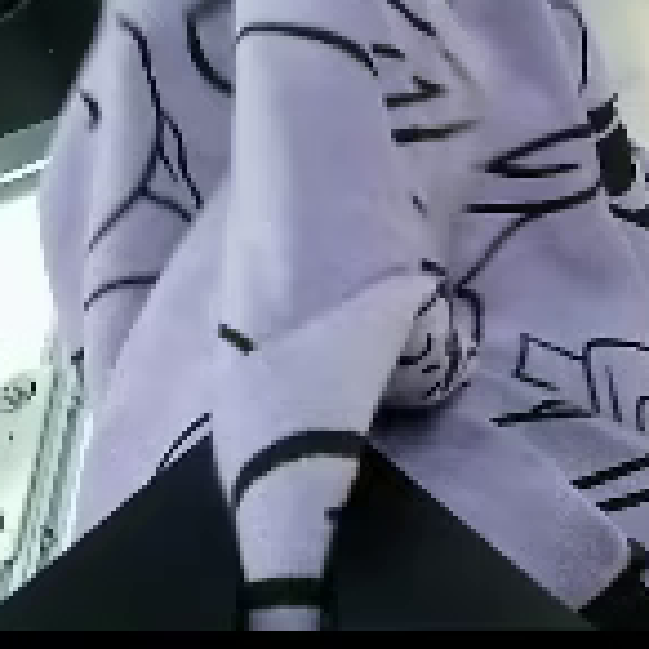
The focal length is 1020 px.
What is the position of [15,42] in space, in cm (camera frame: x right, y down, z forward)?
(-19.0, -17.4, 61.7)

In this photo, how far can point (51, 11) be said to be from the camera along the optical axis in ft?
2.013

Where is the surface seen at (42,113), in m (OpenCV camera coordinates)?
(-0.186, -0.139, 0.661)

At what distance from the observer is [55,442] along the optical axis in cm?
48.4

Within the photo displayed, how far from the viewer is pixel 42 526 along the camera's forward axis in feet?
1.498

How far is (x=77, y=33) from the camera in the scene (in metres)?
0.631

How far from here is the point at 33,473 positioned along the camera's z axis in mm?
476

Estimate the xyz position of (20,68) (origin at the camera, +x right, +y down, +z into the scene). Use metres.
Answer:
(-0.192, -0.161, 0.632)

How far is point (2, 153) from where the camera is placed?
667mm

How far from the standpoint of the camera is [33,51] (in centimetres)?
62.3

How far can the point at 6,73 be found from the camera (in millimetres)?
637

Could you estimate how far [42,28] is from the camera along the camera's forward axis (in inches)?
24.22
